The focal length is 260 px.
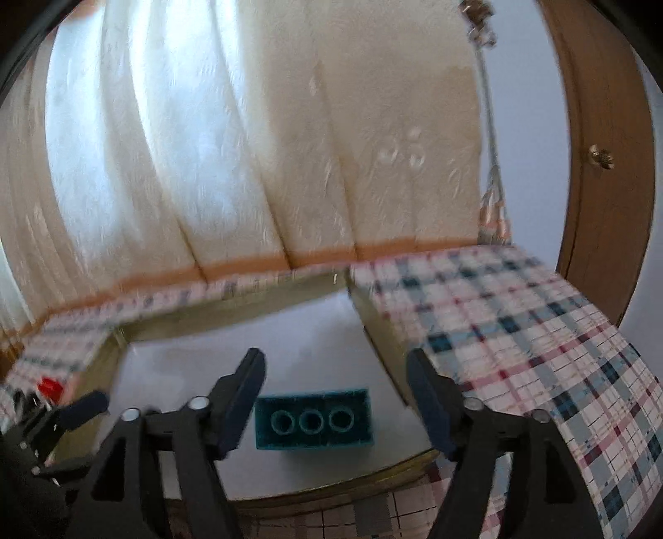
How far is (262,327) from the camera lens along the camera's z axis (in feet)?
0.839

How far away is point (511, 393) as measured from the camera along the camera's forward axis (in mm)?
153

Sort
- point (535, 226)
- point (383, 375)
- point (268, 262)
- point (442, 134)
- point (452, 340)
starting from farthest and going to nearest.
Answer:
point (535, 226) > point (268, 262) > point (442, 134) > point (452, 340) > point (383, 375)

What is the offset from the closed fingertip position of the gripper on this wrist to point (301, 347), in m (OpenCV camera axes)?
(-0.031, 0.020, 0.098)

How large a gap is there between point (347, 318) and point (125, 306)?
0.418 m

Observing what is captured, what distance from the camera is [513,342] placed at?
197 millimetres

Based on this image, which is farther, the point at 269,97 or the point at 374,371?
the point at 269,97

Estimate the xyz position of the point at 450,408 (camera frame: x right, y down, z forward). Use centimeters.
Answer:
(3.7, 3.9, 6.8)

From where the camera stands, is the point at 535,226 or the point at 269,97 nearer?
the point at 269,97

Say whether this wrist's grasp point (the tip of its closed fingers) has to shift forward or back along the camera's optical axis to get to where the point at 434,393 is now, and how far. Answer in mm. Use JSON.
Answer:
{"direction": "back", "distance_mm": 52}

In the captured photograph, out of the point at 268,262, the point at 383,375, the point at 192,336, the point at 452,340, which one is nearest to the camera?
the point at 383,375

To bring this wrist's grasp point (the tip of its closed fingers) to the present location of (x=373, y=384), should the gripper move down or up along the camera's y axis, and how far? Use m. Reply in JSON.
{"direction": "down", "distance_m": 0.040}

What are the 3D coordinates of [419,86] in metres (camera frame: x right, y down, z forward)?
(0.106, -0.249, 0.232)

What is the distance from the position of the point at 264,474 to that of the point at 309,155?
0.330 m

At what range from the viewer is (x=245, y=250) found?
357 mm

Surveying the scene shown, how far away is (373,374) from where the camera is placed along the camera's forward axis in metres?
0.193

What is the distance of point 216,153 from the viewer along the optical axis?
268 millimetres

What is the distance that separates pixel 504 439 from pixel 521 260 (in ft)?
1.218

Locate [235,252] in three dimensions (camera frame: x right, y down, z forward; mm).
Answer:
(-147, -50, 359)

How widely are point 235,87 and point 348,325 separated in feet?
1.057

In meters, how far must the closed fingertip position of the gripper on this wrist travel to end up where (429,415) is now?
0.062

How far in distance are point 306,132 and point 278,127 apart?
0.124ft

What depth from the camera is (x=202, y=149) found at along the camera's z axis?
0.263 metres

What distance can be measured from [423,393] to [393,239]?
29.8cm

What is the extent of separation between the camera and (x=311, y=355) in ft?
0.719

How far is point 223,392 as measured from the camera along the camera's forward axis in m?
0.078
